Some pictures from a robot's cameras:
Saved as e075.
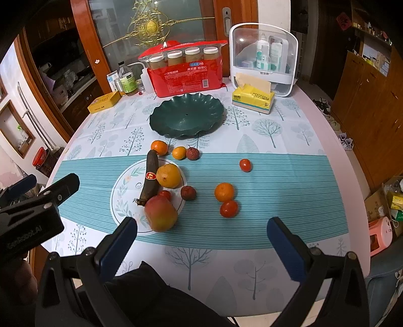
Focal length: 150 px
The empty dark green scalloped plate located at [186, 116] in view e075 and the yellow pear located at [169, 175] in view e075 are 25.8 cm apart.
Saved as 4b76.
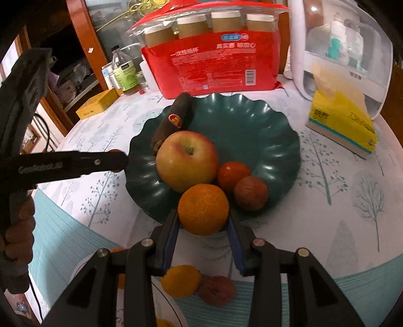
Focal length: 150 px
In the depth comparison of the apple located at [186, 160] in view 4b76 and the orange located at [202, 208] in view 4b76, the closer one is the orange.
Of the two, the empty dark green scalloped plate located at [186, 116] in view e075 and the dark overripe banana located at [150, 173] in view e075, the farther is the empty dark green scalloped plate.
